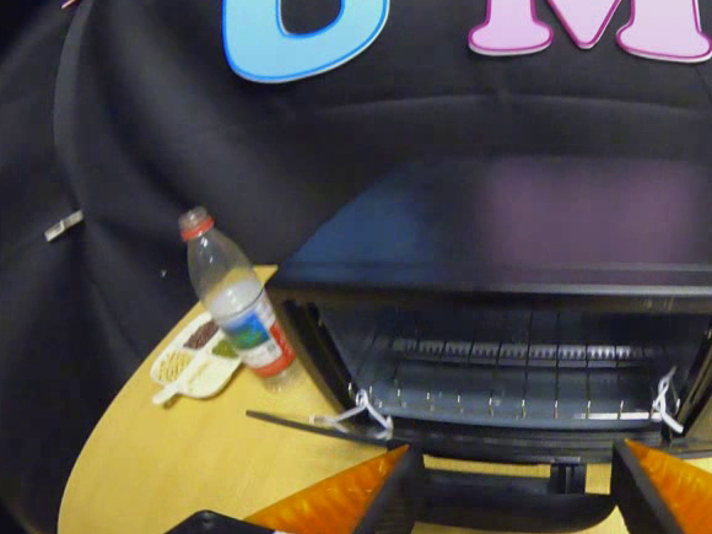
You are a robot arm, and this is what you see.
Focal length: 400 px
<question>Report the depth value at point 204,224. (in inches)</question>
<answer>12.8 in</answer>
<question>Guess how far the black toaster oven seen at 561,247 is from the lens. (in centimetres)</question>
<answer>18.2 cm</answer>
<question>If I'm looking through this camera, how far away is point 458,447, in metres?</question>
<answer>0.255 m</answer>
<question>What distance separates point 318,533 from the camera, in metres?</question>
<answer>0.088 m</answer>
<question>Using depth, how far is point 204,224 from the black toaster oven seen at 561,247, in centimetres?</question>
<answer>27.6 cm</answer>
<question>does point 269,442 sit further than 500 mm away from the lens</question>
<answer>no</answer>
